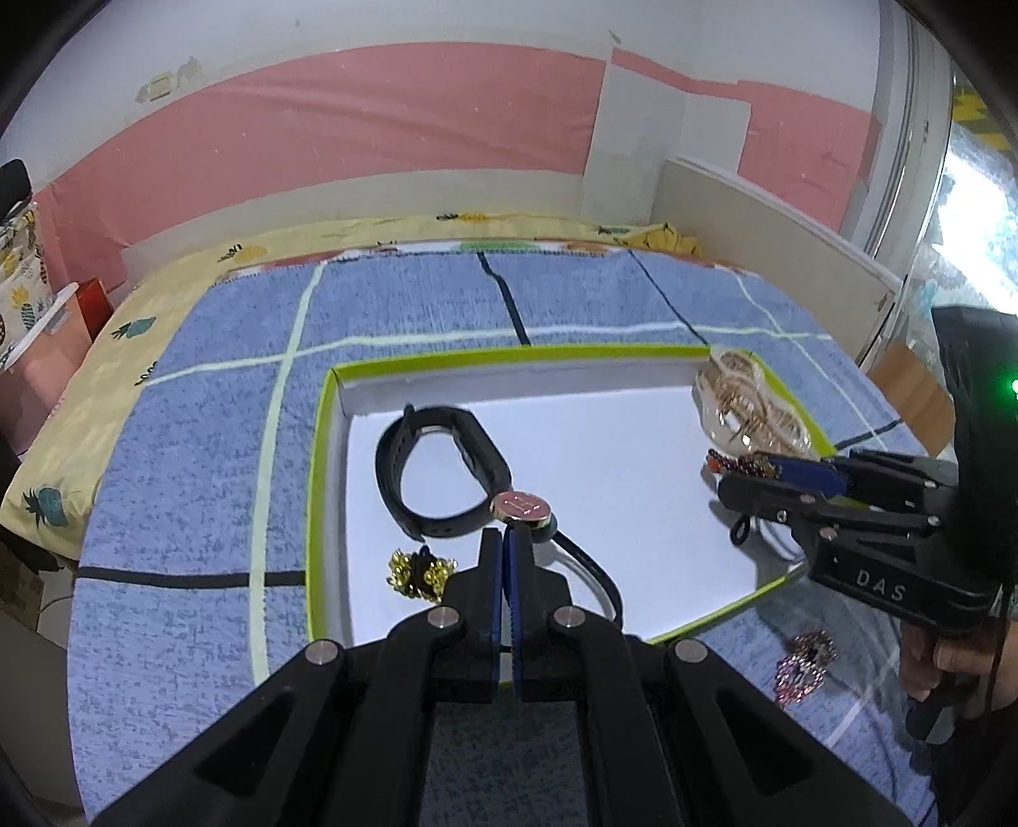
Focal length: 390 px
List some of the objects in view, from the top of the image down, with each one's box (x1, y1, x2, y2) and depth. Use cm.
- white shallow box: [307, 345, 798, 646]; 20.7 cm
- black fitness band: [375, 405, 512, 542]; 17.0 cm
- black hair tie: [492, 491, 624, 629]; 12.8 cm
- gold beaded hair tie: [387, 545, 457, 603]; 13.3 cm

